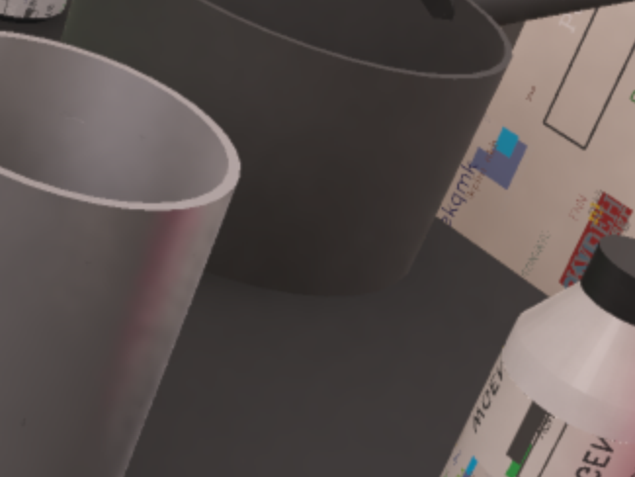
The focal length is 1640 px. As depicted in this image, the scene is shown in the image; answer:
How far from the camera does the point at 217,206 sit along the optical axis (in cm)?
38.2

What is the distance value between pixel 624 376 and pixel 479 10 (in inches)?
10.12

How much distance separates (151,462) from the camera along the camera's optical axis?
483 millimetres

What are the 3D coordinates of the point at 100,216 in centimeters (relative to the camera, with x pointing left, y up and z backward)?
(4.8, 0.5, -35.8)

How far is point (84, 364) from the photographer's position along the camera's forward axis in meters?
0.378

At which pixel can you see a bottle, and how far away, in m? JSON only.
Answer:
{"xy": [563, 431], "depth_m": 0.462}

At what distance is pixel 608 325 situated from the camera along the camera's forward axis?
460mm

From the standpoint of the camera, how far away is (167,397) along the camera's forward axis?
1.695 ft

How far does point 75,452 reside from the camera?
0.393m

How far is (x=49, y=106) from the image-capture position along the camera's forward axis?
0.435 meters

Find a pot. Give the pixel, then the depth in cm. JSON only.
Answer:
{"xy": [309, 110], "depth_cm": 57.1}

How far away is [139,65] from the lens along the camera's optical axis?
582 millimetres

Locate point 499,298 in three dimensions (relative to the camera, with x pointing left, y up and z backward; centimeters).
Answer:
(-7.3, -2.4, -67.4)
